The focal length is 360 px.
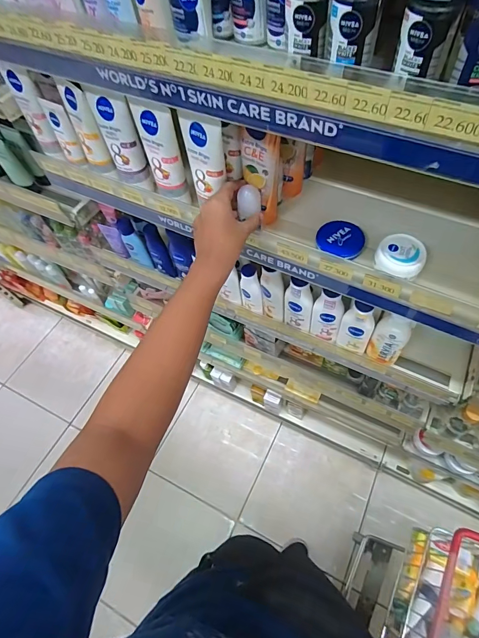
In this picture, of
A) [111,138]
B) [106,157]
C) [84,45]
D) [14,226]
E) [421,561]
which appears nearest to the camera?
[84,45]

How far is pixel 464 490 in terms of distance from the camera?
117.4 cm

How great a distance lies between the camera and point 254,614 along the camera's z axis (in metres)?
0.41

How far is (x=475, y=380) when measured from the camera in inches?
25.18

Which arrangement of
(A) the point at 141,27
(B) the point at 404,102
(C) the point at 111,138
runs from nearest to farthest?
(B) the point at 404,102 < (A) the point at 141,27 < (C) the point at 111,138

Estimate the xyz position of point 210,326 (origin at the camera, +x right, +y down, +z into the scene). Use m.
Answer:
(-0.073, 0.022, 0.973)

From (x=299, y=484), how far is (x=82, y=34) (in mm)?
1410

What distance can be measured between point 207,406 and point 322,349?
0.93m

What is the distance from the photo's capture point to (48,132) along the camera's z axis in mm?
667

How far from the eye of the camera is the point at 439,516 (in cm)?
131.7

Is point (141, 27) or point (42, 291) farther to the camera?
point (42, 291)

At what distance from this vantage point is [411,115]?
29.5 cm

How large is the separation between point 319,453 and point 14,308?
175.7cm

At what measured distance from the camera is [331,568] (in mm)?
1216

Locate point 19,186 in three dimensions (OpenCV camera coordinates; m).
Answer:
(-0.523, -0.317, 0.901)

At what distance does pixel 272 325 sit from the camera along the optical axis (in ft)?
2.59

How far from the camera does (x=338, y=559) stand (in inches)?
48.41

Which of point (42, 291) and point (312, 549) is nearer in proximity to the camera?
point (312, 549)

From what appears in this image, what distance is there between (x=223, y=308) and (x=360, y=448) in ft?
2.73

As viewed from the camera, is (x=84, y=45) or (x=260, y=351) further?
(x=260, y=351)

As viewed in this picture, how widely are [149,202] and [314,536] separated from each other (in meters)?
1.24

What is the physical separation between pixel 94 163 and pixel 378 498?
1.44 meters

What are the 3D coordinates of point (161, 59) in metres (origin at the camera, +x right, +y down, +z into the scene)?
(-0.081, -0.274, 0.382)
